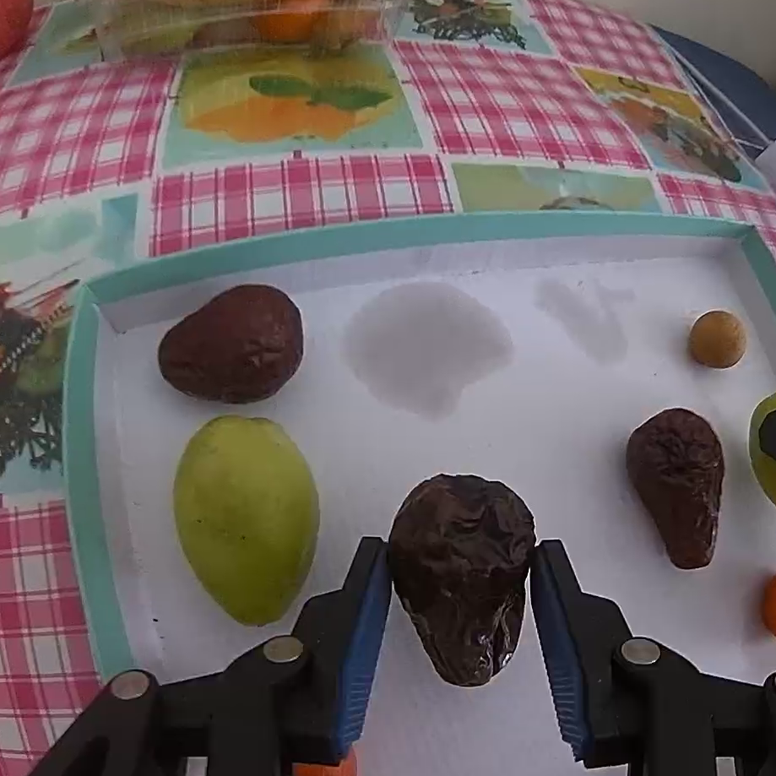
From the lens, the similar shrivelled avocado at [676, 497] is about 15.6 centimetres away.
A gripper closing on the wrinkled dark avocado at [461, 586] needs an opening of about 3.0 centimetres.
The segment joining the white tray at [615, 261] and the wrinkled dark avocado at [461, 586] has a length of 16.8 centimetres.
